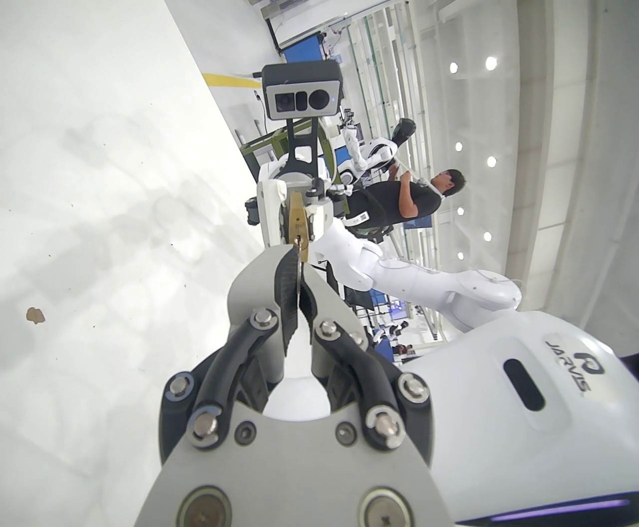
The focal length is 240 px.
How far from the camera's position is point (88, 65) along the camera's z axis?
0.26 m

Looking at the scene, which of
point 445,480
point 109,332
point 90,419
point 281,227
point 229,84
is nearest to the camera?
point 281,227

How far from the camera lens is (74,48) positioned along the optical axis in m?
0.24

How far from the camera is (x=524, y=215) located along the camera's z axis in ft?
12.34

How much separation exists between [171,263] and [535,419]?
48.7cm

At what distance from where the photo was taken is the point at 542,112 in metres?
2.87

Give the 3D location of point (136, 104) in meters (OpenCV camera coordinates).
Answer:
(-0.236, -0.231, 0.322)

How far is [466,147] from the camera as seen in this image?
4416 mm

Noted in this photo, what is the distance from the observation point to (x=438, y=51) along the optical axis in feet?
12.88

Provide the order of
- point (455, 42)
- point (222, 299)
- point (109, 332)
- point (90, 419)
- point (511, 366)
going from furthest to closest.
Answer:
1. point (455, 42)
2. point (222, 299)
3. point (511, 366)
4. point (109, 332)
5. point (90, 419)

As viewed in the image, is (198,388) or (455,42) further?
(455,42)

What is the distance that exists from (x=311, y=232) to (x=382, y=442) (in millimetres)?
129

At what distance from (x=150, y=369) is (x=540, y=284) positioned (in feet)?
19.04

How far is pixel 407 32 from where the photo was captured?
3.99m

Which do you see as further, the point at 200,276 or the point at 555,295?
the point at 555,295

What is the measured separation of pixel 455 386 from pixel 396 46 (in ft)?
19.63

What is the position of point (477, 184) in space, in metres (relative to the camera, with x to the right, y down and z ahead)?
(3.398, -1.583, 4.480)

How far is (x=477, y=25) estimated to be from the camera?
10.443 ft

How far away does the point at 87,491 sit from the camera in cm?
16.8

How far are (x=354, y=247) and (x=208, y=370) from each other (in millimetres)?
492

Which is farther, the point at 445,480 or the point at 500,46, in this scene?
the point at 500,46

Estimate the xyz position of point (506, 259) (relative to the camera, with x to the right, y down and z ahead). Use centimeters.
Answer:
(403.8, -13.4, 454.4)

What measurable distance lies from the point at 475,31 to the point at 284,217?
17.740 feet
